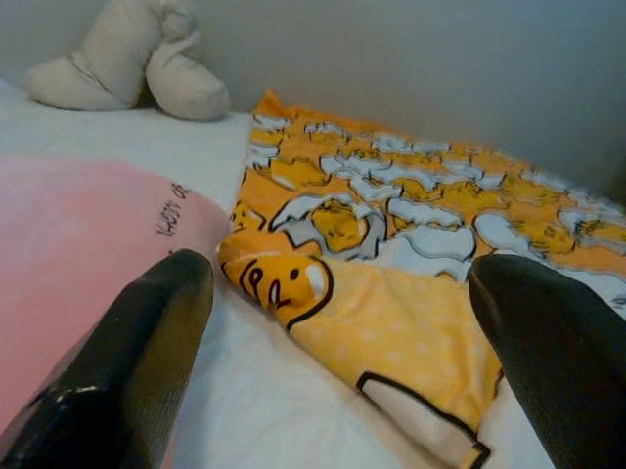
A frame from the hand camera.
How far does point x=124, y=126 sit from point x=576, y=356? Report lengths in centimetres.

approx. 97.9 cm

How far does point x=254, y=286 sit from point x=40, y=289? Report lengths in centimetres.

approx. 20.7 cm

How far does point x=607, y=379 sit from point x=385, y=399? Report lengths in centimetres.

approx. 24.7 cm

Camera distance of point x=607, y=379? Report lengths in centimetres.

approx. 6.2 cm

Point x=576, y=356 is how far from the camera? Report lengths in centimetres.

approx. 6.7 cm

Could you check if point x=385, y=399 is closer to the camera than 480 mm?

yes

